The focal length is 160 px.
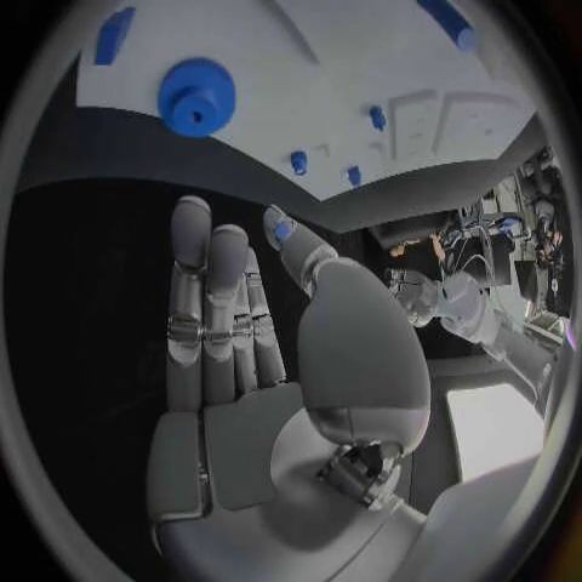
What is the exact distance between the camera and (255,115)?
118mm

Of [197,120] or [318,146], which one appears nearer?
[197,120]

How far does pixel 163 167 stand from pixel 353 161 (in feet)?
0.851

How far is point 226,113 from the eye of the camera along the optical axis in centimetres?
9.2

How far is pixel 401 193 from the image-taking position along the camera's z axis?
0.331 m

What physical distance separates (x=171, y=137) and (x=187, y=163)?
0.044m

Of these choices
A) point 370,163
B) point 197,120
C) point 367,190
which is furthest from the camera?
point 367,190

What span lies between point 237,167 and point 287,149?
0.238 ft

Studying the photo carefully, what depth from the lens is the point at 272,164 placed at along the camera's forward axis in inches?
7.71

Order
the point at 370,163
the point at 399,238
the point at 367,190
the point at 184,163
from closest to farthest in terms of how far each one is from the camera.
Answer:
the point at 184,163 → the point at 370,163 → the point at 367,190 → the point at 399,238

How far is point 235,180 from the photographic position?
8.71 inches

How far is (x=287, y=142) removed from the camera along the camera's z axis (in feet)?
0.525

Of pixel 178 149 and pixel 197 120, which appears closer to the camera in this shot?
pixel 197 120

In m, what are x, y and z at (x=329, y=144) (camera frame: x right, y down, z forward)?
(0.053, -0.144, 0.169)

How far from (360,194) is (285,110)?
0.929 ft

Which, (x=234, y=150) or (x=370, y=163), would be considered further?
(x=370, y=163)

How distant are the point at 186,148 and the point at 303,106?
12.7 cm

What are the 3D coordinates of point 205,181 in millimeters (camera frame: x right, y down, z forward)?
(-118, -127, 201)

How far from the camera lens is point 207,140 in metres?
0.133

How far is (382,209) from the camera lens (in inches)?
17.68

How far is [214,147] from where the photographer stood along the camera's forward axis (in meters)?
0.146

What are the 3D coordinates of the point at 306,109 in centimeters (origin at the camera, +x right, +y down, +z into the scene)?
(1.9, -13.6, 11.9)

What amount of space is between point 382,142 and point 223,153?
7.91 inches
